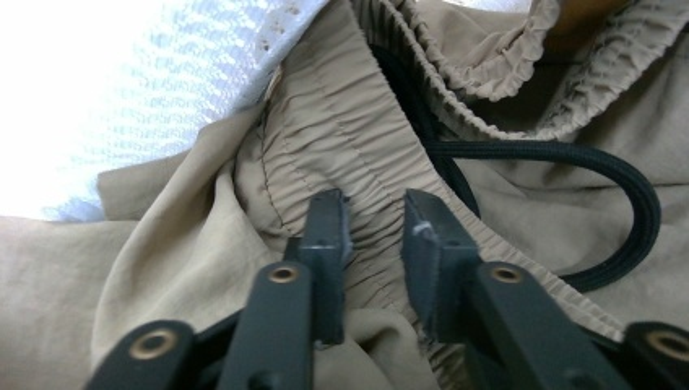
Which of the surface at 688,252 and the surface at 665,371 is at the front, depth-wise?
the surface at 665,371
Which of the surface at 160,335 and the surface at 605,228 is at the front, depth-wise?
the surface at 160,335
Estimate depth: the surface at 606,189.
roughly 14 cm
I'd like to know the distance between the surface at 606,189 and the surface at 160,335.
roughly 16 cm
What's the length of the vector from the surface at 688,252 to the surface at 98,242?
roughly 22 cm
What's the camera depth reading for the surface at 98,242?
roughly 13 cm
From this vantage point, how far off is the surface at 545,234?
roughly 13 cm
